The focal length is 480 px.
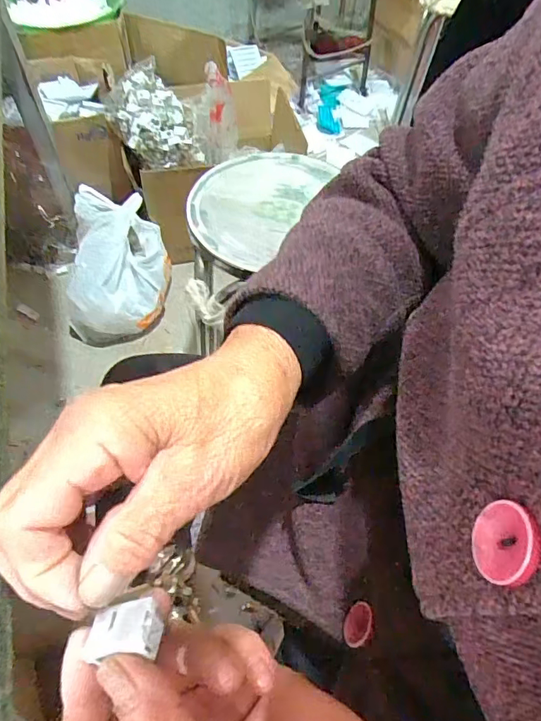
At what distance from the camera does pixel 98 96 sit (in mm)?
1313

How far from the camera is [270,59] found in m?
1.71

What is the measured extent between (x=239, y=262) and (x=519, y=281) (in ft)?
1.83

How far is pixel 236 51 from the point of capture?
1615 mm

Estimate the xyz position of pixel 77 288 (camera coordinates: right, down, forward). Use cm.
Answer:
(-42.0, -15.6, 103.4)

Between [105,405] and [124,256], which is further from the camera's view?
[124,256]

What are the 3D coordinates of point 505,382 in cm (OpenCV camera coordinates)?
(7.4, 0.7, 15.0)

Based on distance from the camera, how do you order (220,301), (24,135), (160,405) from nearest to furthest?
(160,405)
(220,301)
(24,135)

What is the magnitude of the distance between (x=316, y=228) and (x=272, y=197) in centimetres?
53.6

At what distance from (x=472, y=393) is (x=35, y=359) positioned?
116.0 cm

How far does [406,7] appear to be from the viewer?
1660 millimetres

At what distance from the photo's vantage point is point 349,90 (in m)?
1.81

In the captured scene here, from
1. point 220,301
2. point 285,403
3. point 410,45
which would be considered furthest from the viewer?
point 410,45

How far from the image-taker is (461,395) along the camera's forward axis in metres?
0.17

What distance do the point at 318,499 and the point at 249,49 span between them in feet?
5.72

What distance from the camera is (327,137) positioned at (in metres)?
1.68

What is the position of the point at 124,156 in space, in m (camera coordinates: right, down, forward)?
(-0.321, -0.450, 1.047)

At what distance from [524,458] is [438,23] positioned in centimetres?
159.3

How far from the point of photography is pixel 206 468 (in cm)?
18.0

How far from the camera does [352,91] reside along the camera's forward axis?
1.82 meters

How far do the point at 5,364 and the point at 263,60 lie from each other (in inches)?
54.51

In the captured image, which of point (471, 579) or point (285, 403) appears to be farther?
point (285, 403)
